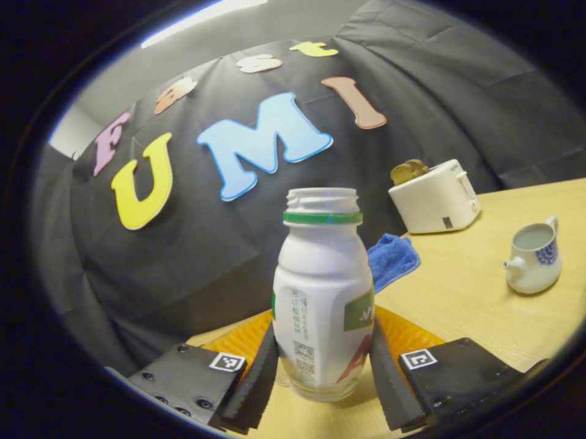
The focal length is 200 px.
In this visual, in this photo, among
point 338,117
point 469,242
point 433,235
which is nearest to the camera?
point 469,242

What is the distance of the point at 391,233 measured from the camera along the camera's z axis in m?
0.525

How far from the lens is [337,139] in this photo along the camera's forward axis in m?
0.522

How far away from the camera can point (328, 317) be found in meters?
0.073

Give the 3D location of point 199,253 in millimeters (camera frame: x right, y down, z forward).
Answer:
(-289, 115, 536)

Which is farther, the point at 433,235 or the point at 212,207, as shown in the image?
the point at 212,207

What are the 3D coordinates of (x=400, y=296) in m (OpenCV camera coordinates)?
(0.187, 0.159, 0.280)

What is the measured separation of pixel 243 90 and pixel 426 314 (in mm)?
865

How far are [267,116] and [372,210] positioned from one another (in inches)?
18.35

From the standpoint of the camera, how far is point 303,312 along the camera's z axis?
7.7 centimetres

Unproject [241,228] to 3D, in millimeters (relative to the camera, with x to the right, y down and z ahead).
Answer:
(-145, 30, 526)

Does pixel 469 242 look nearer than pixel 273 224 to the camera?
Yes

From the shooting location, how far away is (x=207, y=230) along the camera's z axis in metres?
0.535

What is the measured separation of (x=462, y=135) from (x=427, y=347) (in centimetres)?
76.1

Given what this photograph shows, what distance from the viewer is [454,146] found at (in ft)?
1.494

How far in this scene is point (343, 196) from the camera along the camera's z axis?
3.30 inches

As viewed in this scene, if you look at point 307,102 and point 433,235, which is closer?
point 433,235

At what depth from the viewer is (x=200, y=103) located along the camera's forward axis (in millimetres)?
556

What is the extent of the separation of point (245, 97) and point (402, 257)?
73.7 cm

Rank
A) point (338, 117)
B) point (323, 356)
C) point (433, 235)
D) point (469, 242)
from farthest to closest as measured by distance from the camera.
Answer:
point (338, 117)
point (433, 235)
point (469, 242)
point (323, 356)

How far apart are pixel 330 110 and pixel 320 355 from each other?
0.669 m

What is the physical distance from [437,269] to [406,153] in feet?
1.527

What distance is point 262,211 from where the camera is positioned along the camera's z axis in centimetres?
52.3
